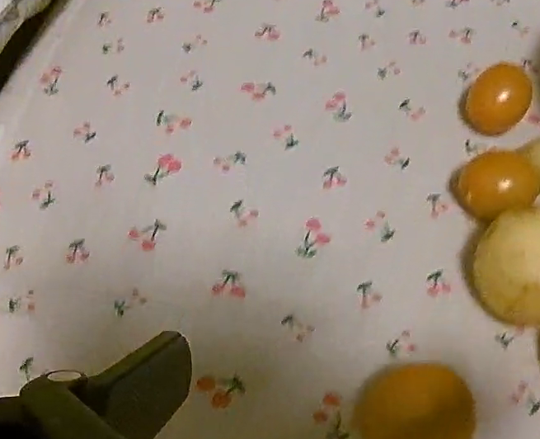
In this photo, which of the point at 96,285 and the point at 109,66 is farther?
the point at 109,66

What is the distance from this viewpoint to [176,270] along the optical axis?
25.0cm

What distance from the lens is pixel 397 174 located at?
279 mm

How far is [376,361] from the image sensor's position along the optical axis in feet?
0.748

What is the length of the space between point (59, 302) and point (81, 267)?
0.018 metres

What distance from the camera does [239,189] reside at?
10.75 inches

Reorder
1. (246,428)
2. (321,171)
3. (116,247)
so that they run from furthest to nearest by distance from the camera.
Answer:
(321,171) → (116,247) → (246,428)

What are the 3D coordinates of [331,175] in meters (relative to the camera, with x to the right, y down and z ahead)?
(0.027, -0.020, 0.278)

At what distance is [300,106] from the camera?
0.302 meters

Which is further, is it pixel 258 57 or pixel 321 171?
pixel 258 57

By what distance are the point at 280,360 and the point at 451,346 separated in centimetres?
6.7

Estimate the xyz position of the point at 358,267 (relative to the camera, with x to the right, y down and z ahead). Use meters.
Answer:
(0.036, 0.020, 0.251)

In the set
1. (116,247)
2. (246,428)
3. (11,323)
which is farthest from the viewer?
(116,247)

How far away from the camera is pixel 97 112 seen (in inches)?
11.76

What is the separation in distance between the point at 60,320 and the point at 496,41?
0.282 metres

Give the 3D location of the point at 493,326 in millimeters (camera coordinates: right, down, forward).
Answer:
(90, 44, 236)

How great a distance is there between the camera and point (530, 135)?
295mm

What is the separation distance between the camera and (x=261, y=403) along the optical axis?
0.719ft

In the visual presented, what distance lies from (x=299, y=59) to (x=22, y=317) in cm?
19.2

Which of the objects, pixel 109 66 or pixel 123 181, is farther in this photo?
pixel 109 66

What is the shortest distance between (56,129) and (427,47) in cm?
20.6

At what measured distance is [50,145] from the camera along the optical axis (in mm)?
286

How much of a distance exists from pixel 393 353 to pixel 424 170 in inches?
3.69
